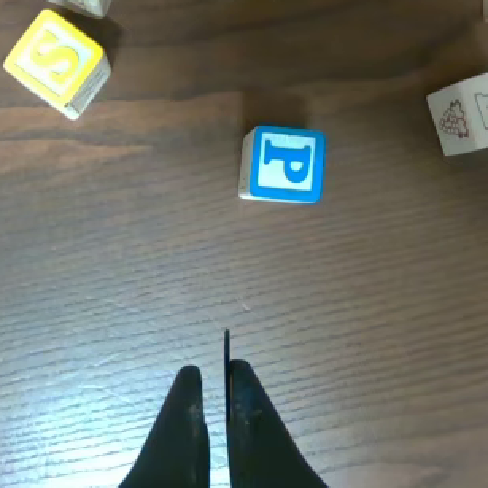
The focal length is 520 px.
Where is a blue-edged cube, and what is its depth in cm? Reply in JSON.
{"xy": [283, 151], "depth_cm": 20.9}
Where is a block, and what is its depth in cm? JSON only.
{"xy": [58, 64], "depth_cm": 20.3}
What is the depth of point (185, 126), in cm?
23.7
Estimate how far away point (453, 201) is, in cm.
24.7
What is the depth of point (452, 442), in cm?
24.9
